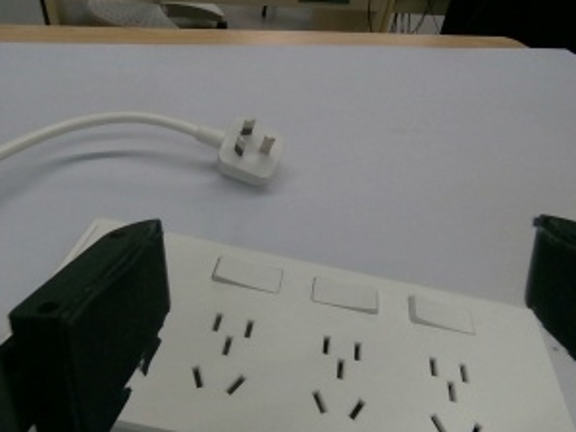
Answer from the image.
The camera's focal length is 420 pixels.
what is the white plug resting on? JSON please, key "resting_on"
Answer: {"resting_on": "table"}
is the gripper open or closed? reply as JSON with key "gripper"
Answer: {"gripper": "open"}
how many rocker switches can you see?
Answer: There are three rocker switches in view.
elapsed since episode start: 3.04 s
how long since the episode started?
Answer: It has been 3.04 s since the episode started.
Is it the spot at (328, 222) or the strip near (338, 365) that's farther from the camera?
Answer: spot at (328, 222)
